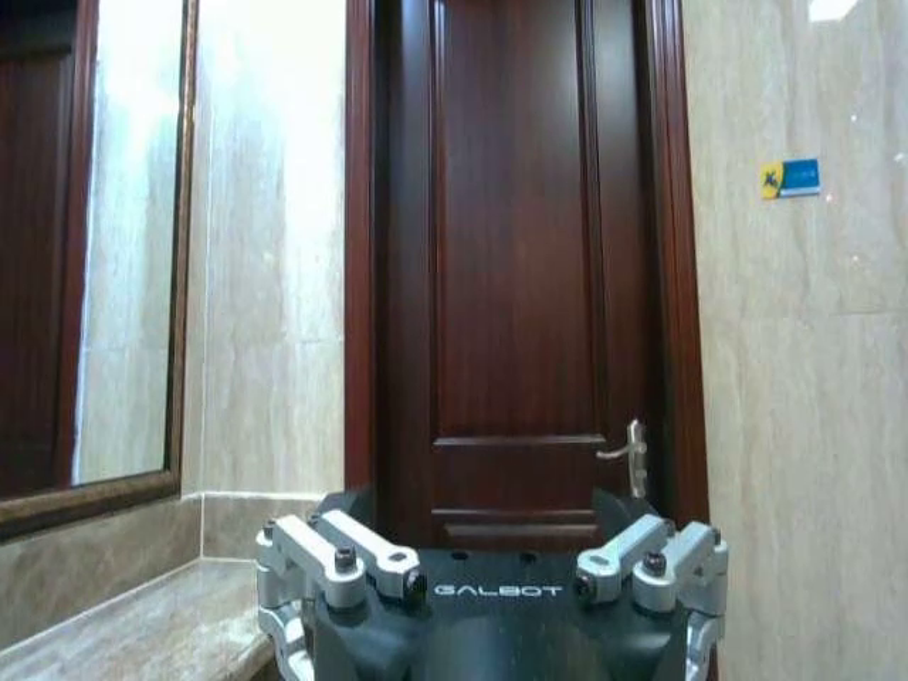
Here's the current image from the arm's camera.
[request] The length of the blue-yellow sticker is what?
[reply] 0.119 m
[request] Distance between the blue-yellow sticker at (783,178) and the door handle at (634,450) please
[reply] 0.566 m
